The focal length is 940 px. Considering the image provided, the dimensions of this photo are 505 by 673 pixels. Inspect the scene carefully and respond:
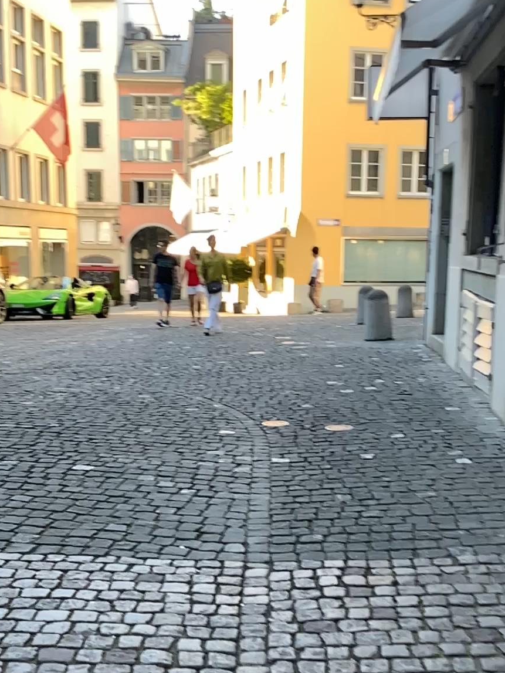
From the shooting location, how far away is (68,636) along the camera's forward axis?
294 centimetres

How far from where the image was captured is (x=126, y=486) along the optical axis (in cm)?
472

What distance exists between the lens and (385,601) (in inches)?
128

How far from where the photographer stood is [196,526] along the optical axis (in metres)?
4.14

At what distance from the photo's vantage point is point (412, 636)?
2943 mm

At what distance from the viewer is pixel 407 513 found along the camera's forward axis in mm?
4270

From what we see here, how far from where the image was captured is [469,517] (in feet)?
13.7

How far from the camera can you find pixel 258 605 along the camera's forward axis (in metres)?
3.25
